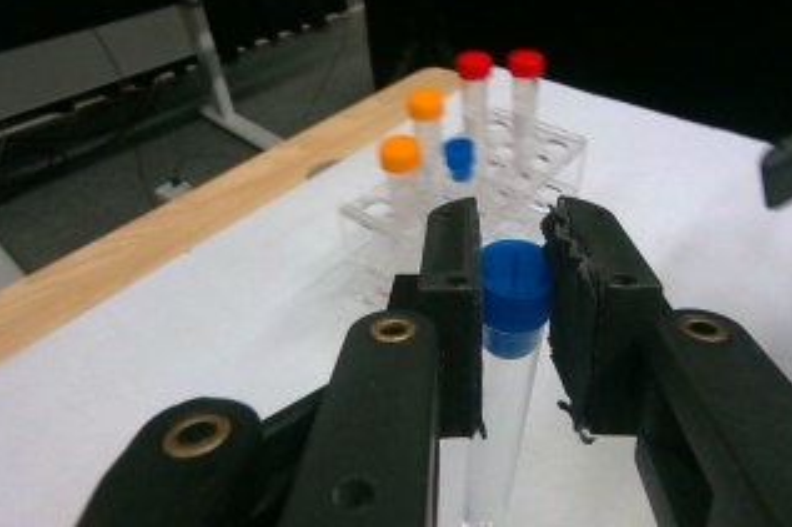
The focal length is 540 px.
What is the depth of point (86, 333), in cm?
33.4
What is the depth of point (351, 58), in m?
2.236
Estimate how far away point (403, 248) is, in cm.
28.8
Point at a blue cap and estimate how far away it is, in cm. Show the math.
Position in the image: (513, 258)
Edge pixels: (515, 241), (515, 355)
Size in the image = 355 − 241 = 114 px
Real size ≈ 2.2 cm
Distance = focal length × real size / size in the image = 540 × 2.2 / 114 = 10.4 cm
